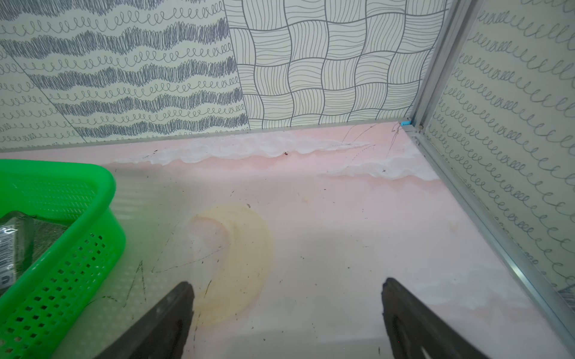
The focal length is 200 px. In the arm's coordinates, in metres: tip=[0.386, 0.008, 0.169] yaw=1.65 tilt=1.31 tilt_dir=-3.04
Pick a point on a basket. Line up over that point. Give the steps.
Basket: pixel (63, 192)
Spot straight below the gripper: (297, 354)
Error right in the picture ≈ -0.304 m
Error up in the picture ≈ 0.148 m
Picture right, in the arm's axes = (cos(yaw), sin(yaw)) = (cos(1.65), sin(1.65)) = (-0.079, 0.997)
Picture up, in the arm's axes = (-sin(yaw), cos(yaw)) = (-0.997, -0.079)
Move = error right * picture right + error up * picture up = -0.304 * (-0.079, 0.997) + 0.148 * (-0.997, -0.079) = (-0.124, -0.315) m
Goal = tip + move = (0.386, 0.008) + (-0.124, -0.315) = (0.262, -0.307) m
Distance to move = sqrt((-0.124)^2 + (-0.315)^2) = 0.339 m
Lined up before moving (within 0.02 m)? 0.339 >= 0.02, so no
